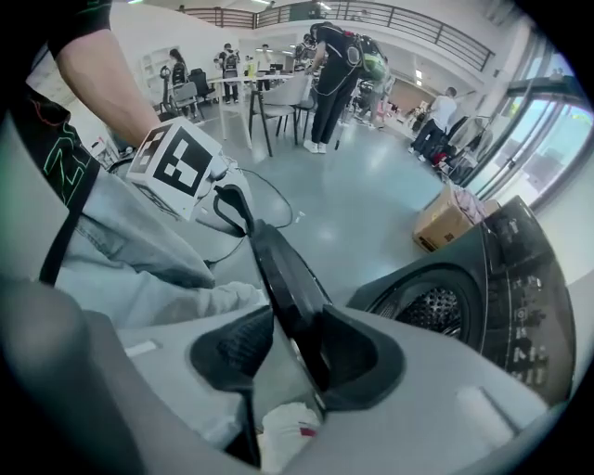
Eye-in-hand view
Q1. Estimate the distance between the camera and the point at <277, 134>.
A1. 1.517 m

Q2. Say the depth of the point at <391, 231>.
A2. 1.052 m

Q3. Camera-to-point at <382, 288> range?
A3. 0.534 m

